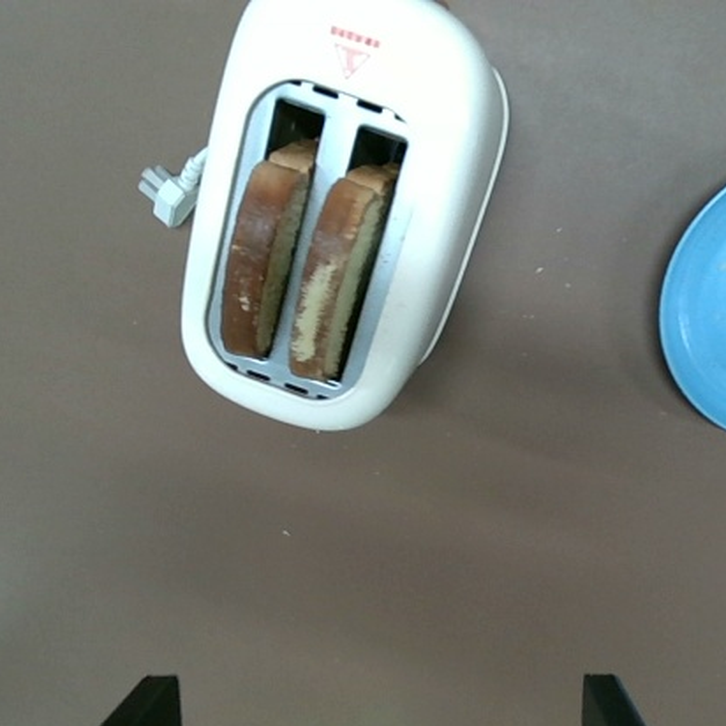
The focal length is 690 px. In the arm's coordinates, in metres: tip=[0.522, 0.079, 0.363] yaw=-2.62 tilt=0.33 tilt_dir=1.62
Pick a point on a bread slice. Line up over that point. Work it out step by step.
Bread slice: pixel (266, 229)
Where the gripper would land: (488, 327)
Offset right in the image ~ -0.089 m
Offset up in the image ~ 0.089 m
Image right, in the arm's axes = (cos(yaw), sin(yaw)) = (cos(-2.62), sin(-2.62)) = (-0.867, -0.498)
Image up, in the arm's axes = (-sin(yaw), cos(yaw)) = (0.498, -0.867)
Move = offset right * image right + offset up * image up = -0.089 * (-0.867, -0.498) + 0.089 * (0.498, -0.867) = (0.121, -0.033) m
New position = tip + move = (0.522, 0.079) + (0.121, -0.033) = (0.643, 0.046) m
Length of the move = sqrt(0.121**2 + (-0.033)**2) = 0.125 m
Lined up to begin with (within 0.02 m)? 0.125 >= 0.02, so no
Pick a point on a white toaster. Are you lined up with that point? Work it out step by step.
White toaster: pixel (388, 80)
Where the gripper would land: (488, 327)
Offset right in the image ~ -0.038 m
Offset up in the image ~ 0.152 m
Image right, in the arm's axes = (cos(yaw), sin(yaw)) = (cos(-2.62), sin(-2.62)) = (-0.867, -0.498)
Image up, in the arm's axes = (-sin(yaw), cos(yaw)) = (0.498, -0.867)
Move = offset right * image right + offset up * image up = -0.038 * (-0.867, -0.498) + 0.152 * (0.498, -0.867) = (0.109, -0.113) m
New position = tip + move = (0.522, 0.079) + (0.109, -0.113) = (0.631, -0.034) m
Length of the move = sqrt(0.109**2 + (-0.113)**2) = 0.157 m
Lined up (within 0.02 m)? 0.157 >= 0.02, so no
